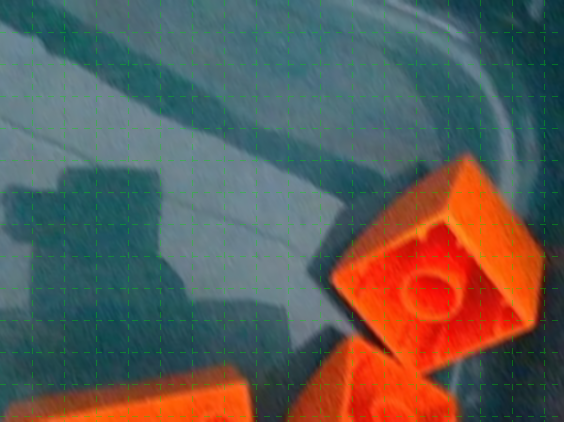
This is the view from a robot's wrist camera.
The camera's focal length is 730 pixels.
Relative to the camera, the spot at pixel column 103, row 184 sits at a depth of 15.8 cm.
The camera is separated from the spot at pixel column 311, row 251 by 16.9 cm.
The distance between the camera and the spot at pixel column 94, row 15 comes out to 15.6 cm.
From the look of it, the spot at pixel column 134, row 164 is 15.9 cm from the camera.
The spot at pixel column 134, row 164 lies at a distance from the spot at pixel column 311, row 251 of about 4.4 cm.
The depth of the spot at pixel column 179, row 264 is 16.2 cm.
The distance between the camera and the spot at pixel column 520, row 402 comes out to 16.6 cm.
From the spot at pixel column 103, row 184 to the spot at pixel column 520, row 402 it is 10.6 cm.
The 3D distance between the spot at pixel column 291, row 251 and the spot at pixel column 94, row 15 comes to 6.5 cm.
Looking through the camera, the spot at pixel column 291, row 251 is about 16.8 cm away.
